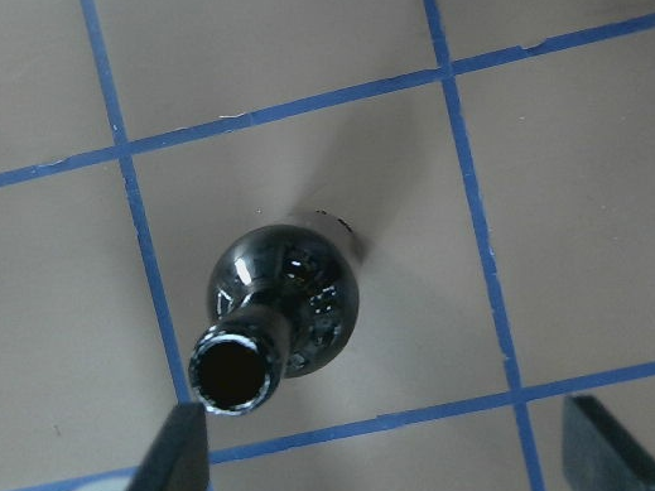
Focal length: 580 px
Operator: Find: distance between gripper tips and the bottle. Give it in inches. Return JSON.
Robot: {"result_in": 4}
